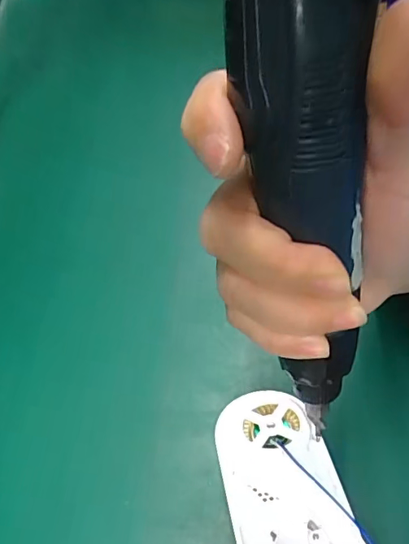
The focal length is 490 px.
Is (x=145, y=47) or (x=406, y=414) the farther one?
(x=145, y=47)

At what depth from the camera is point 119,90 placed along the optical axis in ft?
1.993

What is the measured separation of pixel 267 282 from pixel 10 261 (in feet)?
1.102

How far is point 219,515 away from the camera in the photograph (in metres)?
0.243

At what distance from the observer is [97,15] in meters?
0.585

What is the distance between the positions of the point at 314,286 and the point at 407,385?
15.2 cm

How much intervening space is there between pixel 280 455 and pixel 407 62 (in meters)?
0.177

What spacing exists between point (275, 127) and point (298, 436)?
0.521 feet

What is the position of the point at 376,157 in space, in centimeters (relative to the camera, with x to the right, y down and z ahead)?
(5.0, -3.3, 14.1)

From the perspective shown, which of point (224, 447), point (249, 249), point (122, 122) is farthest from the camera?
point (122, 122)

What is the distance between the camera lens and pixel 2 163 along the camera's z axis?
19.53 inches

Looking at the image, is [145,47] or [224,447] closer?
[224,447]

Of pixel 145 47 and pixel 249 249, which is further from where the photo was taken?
pixel 145 47

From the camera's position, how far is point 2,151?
0.497 meters

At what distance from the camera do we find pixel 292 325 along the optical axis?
0.504 feet

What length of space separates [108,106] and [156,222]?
0.511ft

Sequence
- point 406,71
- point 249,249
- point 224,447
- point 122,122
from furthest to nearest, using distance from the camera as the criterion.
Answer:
point 122,122, point 224,447, point 249,249, point 406,71

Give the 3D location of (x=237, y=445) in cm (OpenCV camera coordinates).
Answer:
(1.6, 8.6, 23.5)

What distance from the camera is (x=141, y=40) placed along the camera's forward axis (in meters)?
0.605

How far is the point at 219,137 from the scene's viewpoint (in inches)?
5.00

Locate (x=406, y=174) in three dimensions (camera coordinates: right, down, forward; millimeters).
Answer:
(60, -29, 144)

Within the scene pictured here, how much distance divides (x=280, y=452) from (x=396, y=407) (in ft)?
0.254

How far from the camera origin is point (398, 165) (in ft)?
0.460
